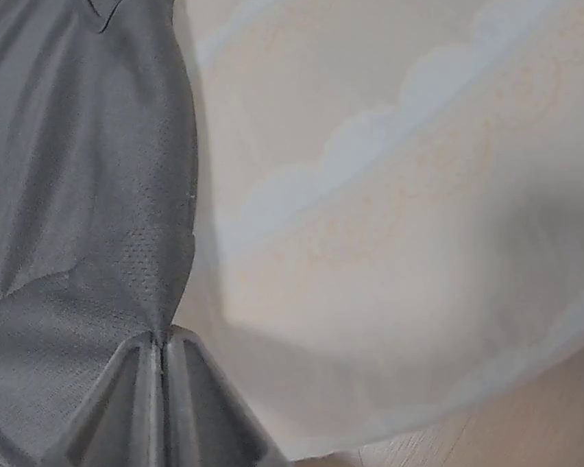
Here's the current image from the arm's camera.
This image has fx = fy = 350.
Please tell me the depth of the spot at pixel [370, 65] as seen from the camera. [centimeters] I'd estimate 10.8 centimeters.
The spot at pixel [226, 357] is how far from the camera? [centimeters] Roughly 10.2 centimeters from the viewpoint.
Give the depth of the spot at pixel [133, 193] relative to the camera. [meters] Close to 0.107 meters.
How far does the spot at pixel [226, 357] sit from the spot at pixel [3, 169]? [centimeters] Around 17.1 centimeters, point to point.
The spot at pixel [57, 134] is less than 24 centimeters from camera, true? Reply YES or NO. YES
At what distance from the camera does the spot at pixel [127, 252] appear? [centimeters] The spot at pixel [127, 252] sits about 10.1 centimeters away.
